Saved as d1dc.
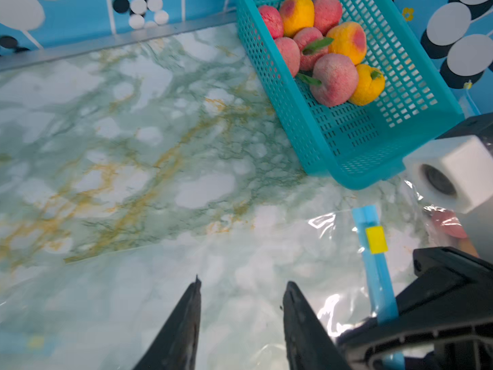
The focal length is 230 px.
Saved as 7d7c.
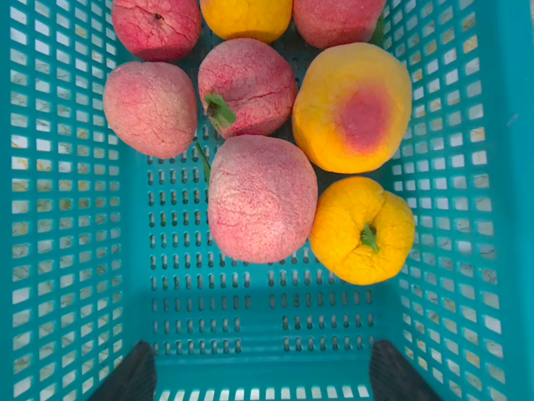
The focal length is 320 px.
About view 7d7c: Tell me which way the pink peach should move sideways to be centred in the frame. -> right
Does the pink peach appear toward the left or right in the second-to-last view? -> right
